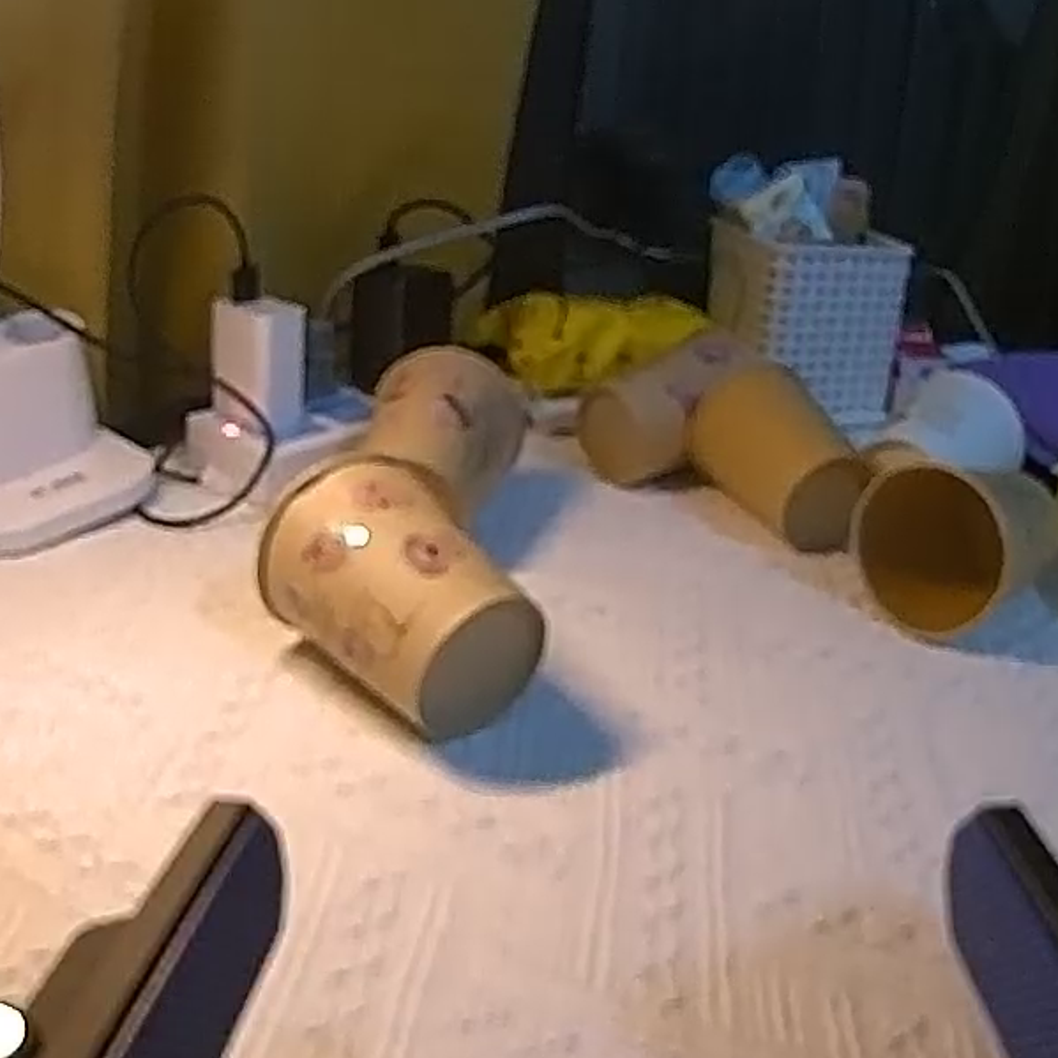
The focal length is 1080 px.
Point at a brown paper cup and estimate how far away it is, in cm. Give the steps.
Location: (767, 444)
Opposite edges: (739, 504), (827, 415)
Span in the image = √((827 − 739)² + (504 − 415)²) = 125 px
Actual span ≈ 5.9 cm
Distance = focal length × actual span / span in the image = 1080 × 5.9 / 125 = 51.0 cm
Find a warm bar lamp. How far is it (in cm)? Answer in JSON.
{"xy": [20, 460], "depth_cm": 44.0}
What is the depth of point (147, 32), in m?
0.432
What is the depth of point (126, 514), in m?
0.457
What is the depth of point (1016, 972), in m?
0.095
